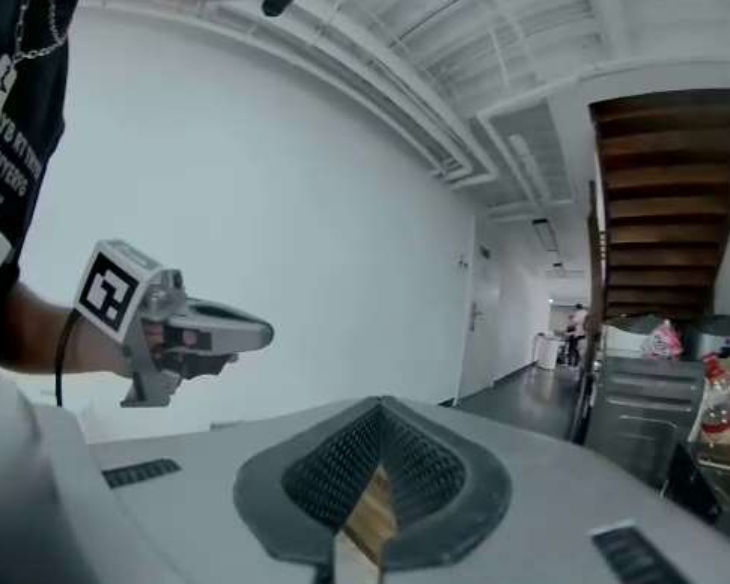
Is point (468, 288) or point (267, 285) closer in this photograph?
point (267, 285)

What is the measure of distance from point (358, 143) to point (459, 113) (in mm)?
827

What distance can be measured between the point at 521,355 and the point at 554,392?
122.5 cm

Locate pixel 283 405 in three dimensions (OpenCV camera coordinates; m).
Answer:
(-0.451, 0.624, 1.146)

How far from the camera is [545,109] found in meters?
1.15

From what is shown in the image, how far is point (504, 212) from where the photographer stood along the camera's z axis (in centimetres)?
257.2

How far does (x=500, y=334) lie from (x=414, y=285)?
2.10 m

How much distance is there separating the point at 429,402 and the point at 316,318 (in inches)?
55.20

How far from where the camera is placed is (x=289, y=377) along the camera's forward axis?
3.840ft

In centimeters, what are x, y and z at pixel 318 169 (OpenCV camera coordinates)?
(-28.3, -72.6, 123.5)

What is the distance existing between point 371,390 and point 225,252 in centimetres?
123.6

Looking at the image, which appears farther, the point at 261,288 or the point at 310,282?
the point at 310,282

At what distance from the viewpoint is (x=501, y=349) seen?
3024 millimetres

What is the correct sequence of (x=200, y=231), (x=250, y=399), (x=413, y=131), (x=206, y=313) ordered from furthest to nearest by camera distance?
(x=413, y=131)
(x=250, y=399)
(x=200, y=231)
(x=206, y=313)

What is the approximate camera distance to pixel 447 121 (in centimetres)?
128.9

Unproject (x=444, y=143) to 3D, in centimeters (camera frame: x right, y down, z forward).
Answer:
(61.8, -117.3, 152.6)

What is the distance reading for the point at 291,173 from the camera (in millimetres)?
1141

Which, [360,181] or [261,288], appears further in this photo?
[360,181]

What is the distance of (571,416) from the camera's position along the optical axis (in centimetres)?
175.1

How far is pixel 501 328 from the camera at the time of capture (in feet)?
9.74

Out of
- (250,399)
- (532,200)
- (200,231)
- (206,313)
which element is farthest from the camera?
(532,200)

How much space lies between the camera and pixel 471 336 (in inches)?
93.58

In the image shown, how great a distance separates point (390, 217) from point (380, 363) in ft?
3.44
